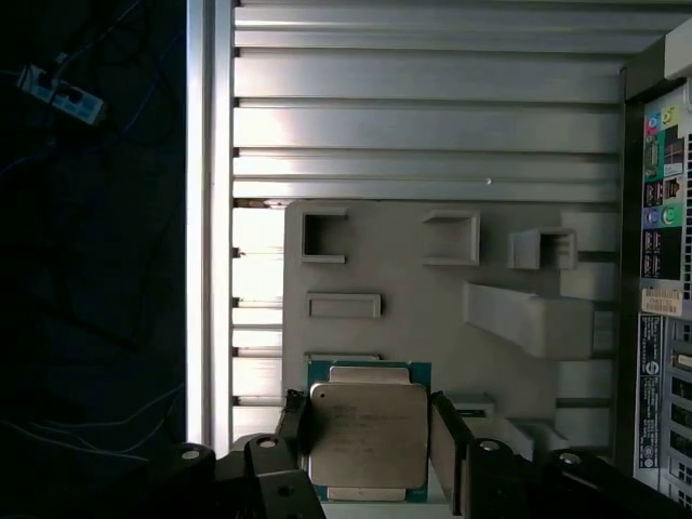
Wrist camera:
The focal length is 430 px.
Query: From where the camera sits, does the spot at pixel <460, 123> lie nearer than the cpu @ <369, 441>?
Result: Nope
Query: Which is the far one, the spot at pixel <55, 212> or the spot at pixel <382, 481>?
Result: spot at pixel <55, 212>
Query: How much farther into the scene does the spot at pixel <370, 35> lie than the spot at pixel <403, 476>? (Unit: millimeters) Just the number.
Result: 188
